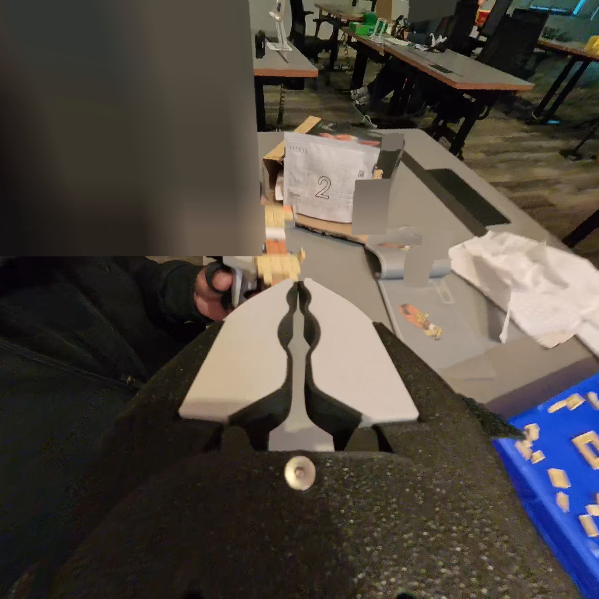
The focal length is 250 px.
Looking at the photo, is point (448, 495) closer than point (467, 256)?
Yes

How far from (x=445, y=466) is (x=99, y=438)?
245 mm

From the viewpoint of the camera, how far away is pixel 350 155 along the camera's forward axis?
44.6 cm

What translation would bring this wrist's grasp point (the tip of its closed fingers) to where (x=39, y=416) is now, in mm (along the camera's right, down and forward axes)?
(-168, 86, 19)

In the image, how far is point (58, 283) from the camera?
19.9cm

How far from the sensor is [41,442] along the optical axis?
159 mm

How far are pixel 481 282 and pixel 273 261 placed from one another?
43.3 cm

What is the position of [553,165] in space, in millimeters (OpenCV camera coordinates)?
(2754, -1456, 2724)

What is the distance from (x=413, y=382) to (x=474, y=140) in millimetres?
4031

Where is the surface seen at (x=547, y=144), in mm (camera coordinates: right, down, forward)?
(3023, -1889, 3065)

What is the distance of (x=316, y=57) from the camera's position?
3638 mm

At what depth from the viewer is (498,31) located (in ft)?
7.945

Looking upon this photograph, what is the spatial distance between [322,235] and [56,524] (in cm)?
48.3

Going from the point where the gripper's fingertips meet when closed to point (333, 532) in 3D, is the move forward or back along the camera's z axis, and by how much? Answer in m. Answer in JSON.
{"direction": "back", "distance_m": 0.102}

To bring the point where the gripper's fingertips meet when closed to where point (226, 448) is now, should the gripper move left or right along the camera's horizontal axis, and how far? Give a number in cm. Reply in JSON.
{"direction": "left", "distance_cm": 1.6}

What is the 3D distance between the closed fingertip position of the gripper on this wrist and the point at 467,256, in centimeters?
47.4

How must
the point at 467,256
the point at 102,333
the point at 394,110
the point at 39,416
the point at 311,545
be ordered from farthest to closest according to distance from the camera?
the point at 394,110
the point at 467,256
the point at 102,333
the point at 39,416
the point at 311,545

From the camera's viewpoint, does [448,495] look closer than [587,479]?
Yes

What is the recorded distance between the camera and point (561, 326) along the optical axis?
0.389 meters

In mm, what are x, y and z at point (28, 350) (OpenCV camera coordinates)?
(-179, 34, 166)

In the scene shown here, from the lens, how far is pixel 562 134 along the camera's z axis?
10.887 ft

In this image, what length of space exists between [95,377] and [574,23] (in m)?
7.997

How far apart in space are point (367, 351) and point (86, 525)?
0.076 meters

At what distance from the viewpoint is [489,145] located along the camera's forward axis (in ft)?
9.580

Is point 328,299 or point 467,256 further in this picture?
point 467,256

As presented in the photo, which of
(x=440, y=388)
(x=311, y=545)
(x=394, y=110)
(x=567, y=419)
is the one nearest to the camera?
(x=311, y=545)

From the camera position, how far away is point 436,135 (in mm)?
2687
